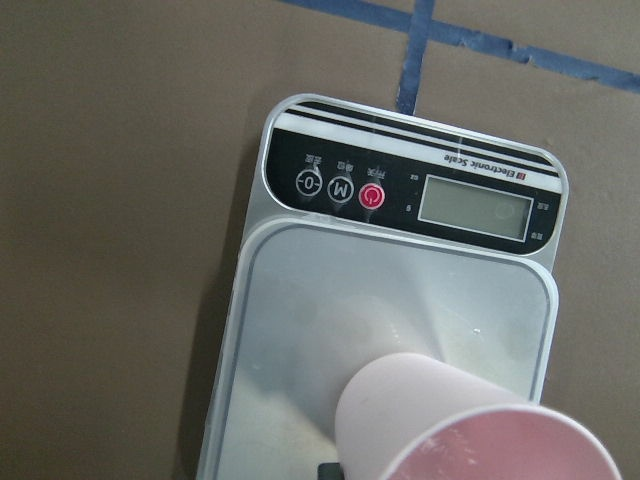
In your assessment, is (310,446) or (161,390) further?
(161,390)

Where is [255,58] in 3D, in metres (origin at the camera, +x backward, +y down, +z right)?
(-0.218, -0.087, -0.031)

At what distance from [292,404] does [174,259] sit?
0.086 metres

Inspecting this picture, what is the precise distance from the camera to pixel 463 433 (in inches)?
6.55

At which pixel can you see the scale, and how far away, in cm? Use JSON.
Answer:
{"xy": [400, 290], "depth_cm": 20.0}

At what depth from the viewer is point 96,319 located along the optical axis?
0.216m

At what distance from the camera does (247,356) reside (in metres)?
0.192

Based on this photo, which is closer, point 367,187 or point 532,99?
point 367,187

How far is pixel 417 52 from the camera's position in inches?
9.02

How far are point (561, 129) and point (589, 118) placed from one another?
0.017m

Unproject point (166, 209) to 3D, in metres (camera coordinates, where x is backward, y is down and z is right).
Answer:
(-0.217, -0.016, -0.072)

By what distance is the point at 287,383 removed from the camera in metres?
0.195

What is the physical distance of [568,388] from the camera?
25.4 cm

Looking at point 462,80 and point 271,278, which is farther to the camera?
point 462,80

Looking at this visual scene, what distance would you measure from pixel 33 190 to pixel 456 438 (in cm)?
20.6

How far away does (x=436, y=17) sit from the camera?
229 millimetres

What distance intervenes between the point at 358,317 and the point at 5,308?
160 mm

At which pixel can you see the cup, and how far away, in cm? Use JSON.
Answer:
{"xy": [450, 421], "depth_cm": 13.4}

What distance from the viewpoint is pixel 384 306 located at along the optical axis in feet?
0.654
